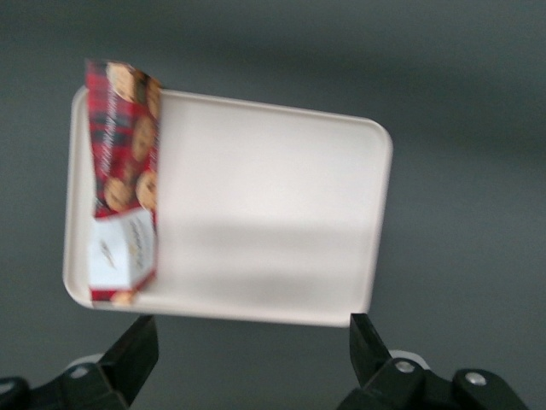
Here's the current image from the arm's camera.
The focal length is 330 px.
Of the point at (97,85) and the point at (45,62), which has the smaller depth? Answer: The point at (97,85).
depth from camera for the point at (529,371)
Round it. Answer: 45 cm.
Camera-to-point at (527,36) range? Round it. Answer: 41 cm.
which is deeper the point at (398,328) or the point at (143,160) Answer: The point at (398,328).
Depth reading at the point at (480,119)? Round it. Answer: 41 cm.
